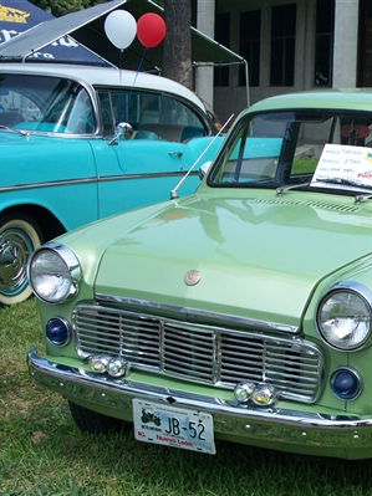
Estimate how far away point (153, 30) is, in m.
8.609
